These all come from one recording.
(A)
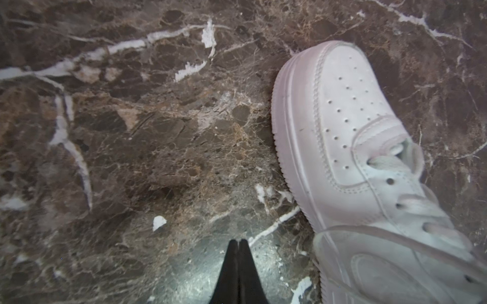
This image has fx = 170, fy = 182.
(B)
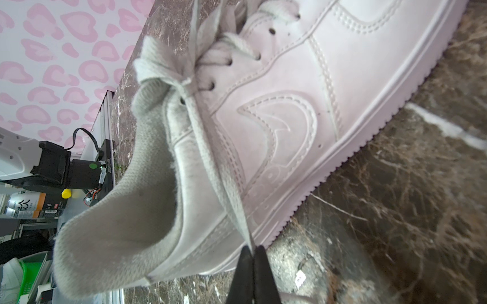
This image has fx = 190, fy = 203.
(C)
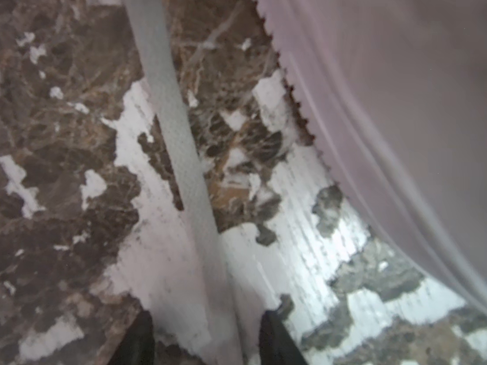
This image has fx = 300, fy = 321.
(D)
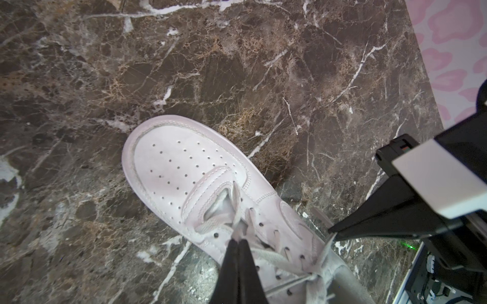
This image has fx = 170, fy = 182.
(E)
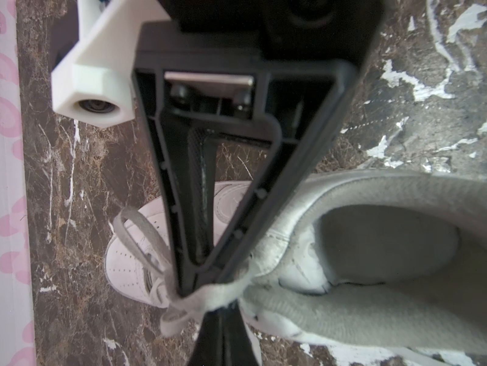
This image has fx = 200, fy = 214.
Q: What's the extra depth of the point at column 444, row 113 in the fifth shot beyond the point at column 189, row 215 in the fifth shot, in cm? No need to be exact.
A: 9 centimetres.
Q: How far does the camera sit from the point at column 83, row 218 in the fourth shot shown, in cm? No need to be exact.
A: 15 centimetres.
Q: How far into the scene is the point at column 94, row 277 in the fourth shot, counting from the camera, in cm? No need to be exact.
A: 16 centimetres.
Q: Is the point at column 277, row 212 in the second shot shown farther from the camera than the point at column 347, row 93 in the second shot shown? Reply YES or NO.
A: YES.
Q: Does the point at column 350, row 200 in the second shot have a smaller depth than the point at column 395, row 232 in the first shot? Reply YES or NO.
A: NO.
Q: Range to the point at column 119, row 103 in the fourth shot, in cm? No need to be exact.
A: 17 centimetres.
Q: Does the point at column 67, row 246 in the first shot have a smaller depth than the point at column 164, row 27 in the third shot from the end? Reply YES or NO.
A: NO.
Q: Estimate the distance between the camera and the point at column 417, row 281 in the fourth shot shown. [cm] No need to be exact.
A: 37 centimetres.
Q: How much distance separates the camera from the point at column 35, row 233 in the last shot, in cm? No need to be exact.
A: 28 centimetres.
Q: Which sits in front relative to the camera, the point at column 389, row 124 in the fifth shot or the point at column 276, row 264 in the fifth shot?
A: The point at column 276, row 264 in the fifth shot.
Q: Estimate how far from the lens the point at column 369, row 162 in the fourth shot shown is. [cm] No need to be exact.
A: 32 centimetres.
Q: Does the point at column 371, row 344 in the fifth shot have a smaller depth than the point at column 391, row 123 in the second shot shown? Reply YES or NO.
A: YES.
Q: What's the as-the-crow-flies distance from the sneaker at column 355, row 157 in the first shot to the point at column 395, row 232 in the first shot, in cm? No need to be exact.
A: 4 centimetres.
